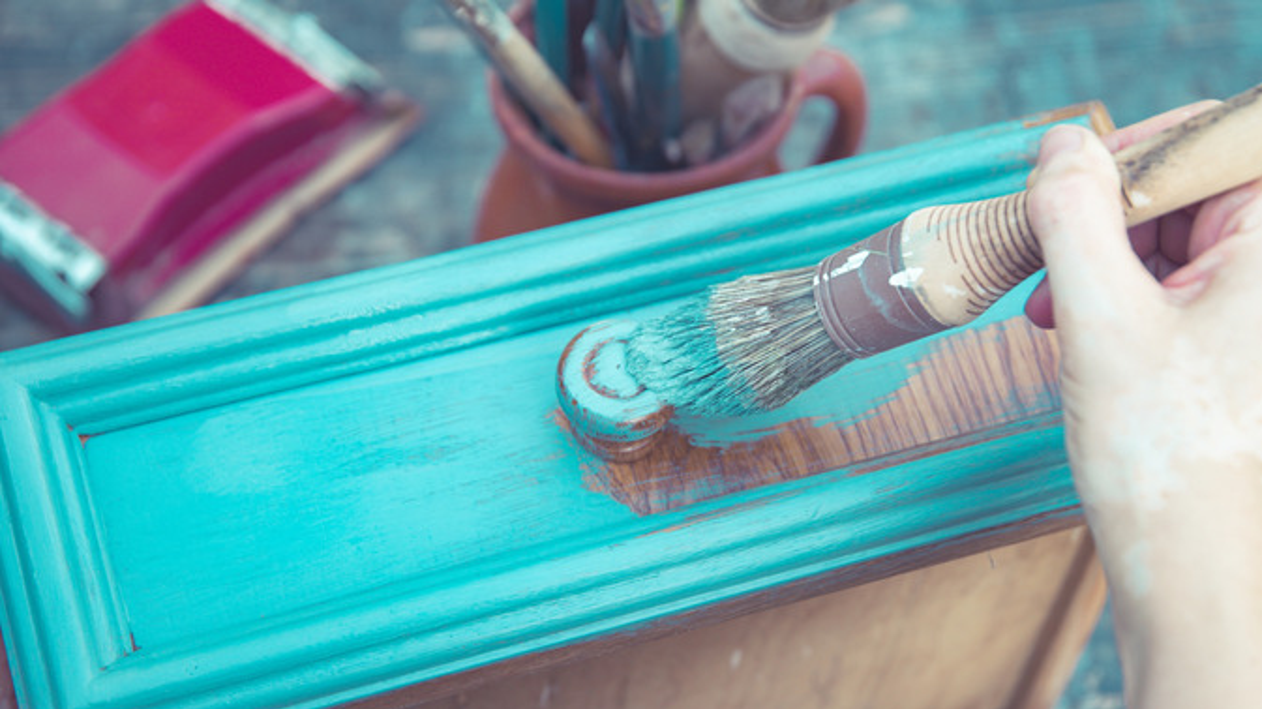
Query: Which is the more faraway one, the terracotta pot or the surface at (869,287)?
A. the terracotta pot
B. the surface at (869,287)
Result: A
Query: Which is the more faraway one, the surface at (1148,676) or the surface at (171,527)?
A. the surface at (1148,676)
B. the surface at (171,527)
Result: B
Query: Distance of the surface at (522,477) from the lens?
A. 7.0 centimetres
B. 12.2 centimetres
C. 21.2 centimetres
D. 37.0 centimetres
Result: D
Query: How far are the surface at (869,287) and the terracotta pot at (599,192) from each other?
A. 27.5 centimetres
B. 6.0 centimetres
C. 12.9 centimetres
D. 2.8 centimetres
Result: C
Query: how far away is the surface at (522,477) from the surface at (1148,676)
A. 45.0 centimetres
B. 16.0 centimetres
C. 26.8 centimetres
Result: B
